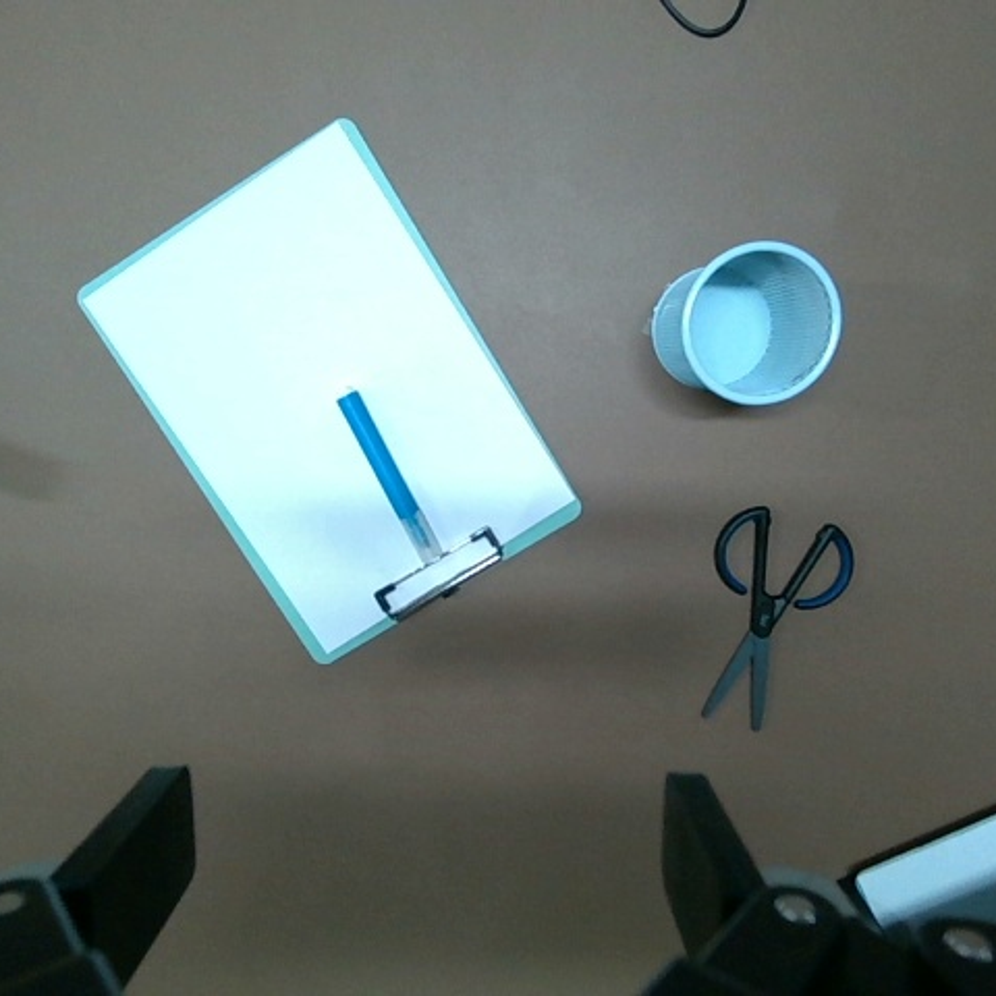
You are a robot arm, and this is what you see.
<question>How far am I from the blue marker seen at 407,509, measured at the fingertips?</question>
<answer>About 40cm.</answer>
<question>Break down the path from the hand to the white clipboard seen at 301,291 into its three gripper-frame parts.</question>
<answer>11cm to the left; 16cm up; 40cm forward.</answer>
